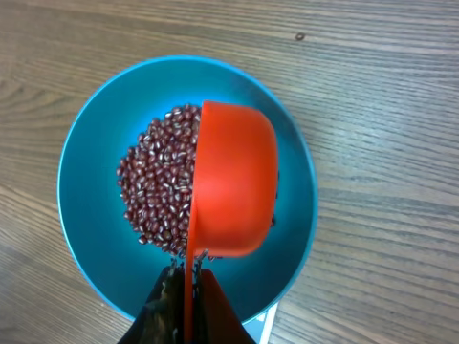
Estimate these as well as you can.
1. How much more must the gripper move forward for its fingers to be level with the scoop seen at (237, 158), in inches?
0.9
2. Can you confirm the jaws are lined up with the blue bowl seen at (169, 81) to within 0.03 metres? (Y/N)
N
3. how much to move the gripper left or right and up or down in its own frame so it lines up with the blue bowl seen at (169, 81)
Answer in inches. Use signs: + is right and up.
[-0.7, 1.5]
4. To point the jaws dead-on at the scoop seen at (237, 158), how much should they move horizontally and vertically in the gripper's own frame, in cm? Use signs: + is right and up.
[1.4, 3.2]
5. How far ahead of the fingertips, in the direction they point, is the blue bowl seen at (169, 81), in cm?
14.2
